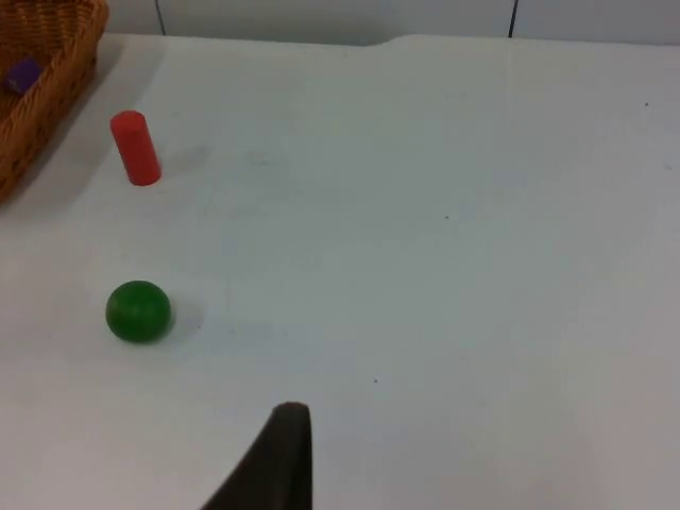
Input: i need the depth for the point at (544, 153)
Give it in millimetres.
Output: 602 millimetres
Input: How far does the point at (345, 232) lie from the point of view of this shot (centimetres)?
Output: 54.1 centimetres
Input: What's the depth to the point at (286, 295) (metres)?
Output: 0.499 metres
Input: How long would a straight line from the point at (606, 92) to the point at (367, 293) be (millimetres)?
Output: 357 millimetres
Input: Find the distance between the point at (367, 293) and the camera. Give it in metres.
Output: 0.498 metres
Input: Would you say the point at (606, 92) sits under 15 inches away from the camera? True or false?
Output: false
